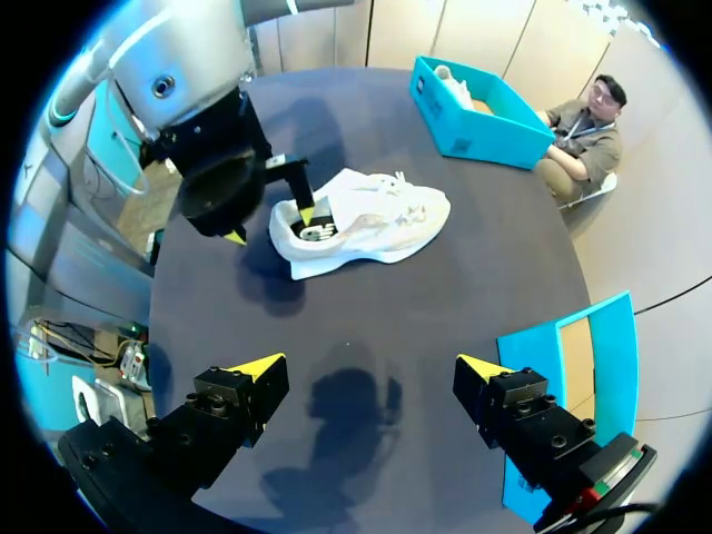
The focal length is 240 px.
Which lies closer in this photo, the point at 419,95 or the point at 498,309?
the point at 498,309

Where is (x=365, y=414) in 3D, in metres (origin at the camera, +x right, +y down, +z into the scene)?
(-0.009, 0.203, 0.295)

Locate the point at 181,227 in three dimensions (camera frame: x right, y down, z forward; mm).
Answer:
(-402, -98, 369)

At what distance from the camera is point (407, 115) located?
1.746 ft

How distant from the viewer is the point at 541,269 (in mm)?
402

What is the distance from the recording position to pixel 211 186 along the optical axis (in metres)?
0.126

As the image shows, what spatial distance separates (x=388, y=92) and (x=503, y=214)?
1.688 feet

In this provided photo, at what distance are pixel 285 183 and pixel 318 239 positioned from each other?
0.595ft

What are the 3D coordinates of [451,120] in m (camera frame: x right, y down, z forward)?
(0.169, -0.327, 0.403)

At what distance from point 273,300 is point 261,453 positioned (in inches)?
9.91

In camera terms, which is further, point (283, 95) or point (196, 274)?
point (283, 95)

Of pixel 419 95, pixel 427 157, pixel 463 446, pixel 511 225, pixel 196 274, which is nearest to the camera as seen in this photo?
pixel 463 446

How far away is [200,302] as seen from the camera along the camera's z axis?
325mm

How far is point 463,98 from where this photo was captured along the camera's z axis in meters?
0.452

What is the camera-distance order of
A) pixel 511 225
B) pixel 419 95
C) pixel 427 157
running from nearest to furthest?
pixel 511 225 < pixel 427 157 < pixel 419 95

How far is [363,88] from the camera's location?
577mm

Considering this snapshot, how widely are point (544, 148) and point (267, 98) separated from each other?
83.0cm

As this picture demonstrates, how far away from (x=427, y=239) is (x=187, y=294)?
43.3 cm

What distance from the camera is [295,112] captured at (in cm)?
50.8

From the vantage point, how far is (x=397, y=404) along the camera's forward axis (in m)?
0.303

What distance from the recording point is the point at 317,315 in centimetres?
33.9

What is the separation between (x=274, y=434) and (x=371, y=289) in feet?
0.905

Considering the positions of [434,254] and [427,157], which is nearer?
[434,254]
